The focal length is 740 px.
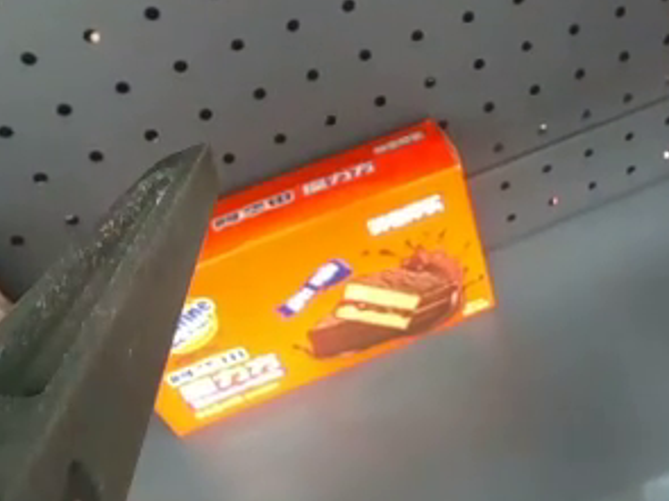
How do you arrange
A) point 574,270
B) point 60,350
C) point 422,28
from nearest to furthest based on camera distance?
1. point 60,350
2. point 422,28
3. point 574,270

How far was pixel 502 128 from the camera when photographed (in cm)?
36.1

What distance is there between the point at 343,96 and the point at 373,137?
0.027 metres

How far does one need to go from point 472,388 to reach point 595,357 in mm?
61

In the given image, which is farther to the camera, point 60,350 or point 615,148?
point 615,148

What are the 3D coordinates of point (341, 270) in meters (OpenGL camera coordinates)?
(0.004, -0.009, -0.338)

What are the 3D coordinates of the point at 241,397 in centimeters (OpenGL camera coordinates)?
(-4.4, -7.2, -37.7)

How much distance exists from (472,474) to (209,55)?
21.1 centimetres

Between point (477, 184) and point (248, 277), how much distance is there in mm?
130

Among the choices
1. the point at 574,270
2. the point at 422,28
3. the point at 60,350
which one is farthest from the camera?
the point at 574,270

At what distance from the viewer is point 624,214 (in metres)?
0.399

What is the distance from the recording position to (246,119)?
1.087 ft

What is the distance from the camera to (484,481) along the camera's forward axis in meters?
0.320

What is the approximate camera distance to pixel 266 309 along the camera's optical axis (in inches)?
13.51

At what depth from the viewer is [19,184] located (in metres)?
0.329

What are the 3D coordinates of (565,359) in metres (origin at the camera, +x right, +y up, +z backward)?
(0.112, -0.053, -0.348)

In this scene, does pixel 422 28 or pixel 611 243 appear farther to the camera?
pixel 611 243

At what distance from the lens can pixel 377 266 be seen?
34.2cm

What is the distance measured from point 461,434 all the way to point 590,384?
0.211 feet

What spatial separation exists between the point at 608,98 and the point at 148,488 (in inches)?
11.66

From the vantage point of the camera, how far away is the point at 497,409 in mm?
342

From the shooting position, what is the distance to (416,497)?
32.5 cm

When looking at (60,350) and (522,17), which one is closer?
(60,350)
